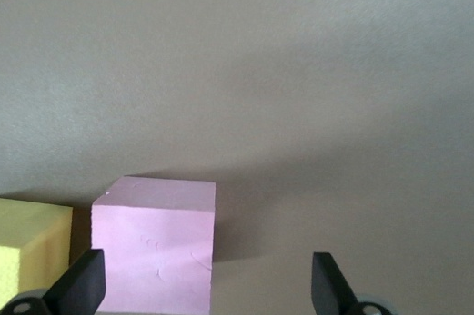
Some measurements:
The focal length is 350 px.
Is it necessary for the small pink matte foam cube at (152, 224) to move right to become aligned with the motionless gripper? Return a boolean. true
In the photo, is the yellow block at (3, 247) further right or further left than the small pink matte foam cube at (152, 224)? left
